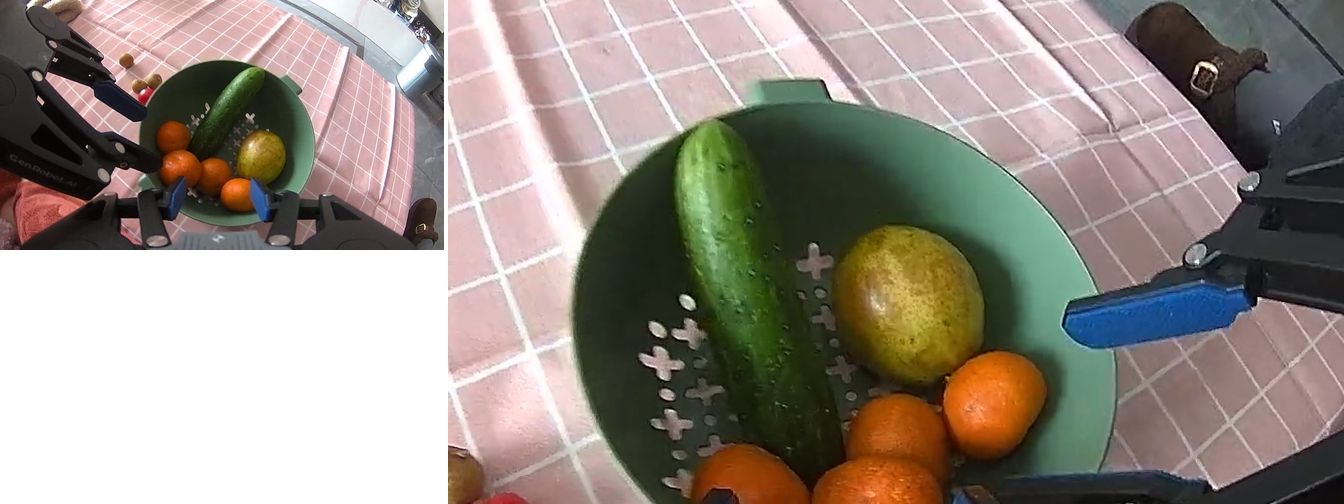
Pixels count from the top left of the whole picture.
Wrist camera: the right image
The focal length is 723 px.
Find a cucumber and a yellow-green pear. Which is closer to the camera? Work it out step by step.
Cucumber: pixel (744, 295), depth ≈ 25.1 cm
Yellow-green pear: pixel (907, 303), depth ≈ 27.7 cm
Compare the depths: 25.1 < 27.7
Closer to the camera: cucumber
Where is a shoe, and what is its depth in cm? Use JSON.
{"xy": [1199, 70], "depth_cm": 66.6}
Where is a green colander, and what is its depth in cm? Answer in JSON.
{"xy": [1032, 264], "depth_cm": 29.9}
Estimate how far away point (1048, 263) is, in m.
0.292
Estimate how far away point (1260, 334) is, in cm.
40.3
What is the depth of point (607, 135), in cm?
35.5
